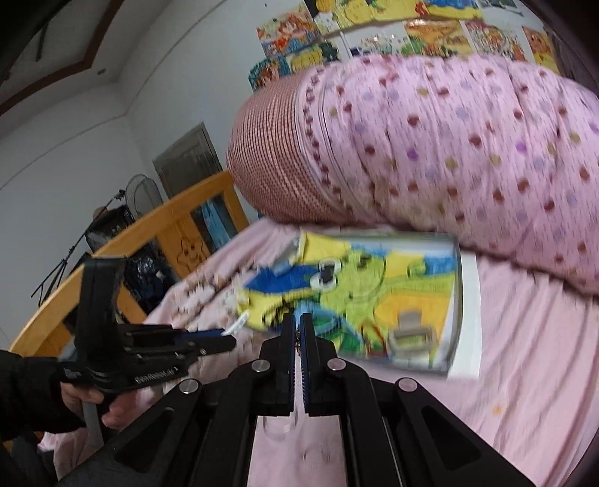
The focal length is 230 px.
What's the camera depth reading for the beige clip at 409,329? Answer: 247 millimetres.
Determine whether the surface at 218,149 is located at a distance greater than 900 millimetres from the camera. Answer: Yes.
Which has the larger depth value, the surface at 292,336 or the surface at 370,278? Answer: The surface at 370,278.
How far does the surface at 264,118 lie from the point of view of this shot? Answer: 448 millimetres.
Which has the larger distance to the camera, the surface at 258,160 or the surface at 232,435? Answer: The surface at 258,160.
